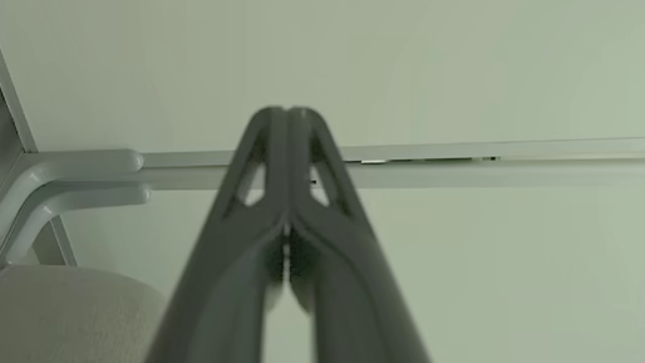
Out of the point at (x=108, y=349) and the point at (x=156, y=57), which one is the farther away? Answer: the point at (x=156, y=57)
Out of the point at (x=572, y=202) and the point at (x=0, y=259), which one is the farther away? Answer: the point at (x=572, y=202)
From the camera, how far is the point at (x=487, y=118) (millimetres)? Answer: 877mm
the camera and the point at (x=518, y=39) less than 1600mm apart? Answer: yes
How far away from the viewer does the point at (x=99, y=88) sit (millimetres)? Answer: 824mm
